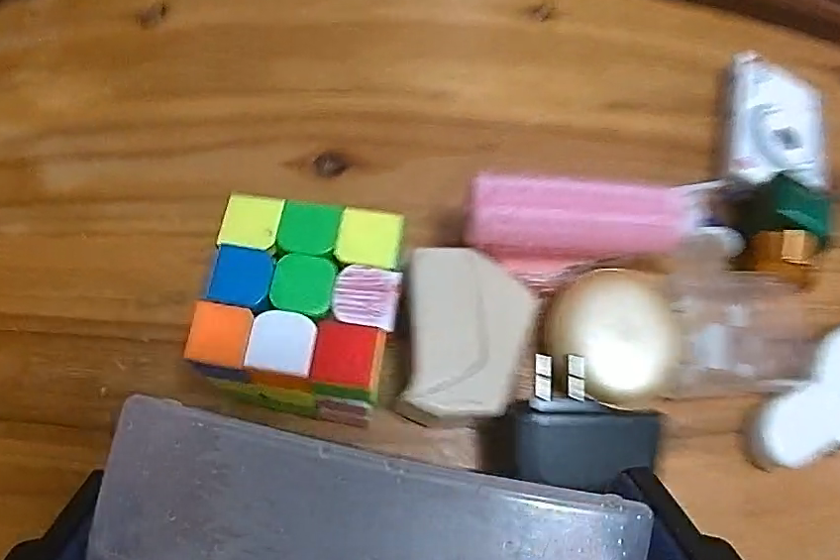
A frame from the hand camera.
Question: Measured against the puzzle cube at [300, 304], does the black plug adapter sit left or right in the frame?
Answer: Right

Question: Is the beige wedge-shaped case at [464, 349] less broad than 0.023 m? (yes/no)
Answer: No

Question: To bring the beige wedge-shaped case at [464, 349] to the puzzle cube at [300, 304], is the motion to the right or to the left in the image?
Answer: Left

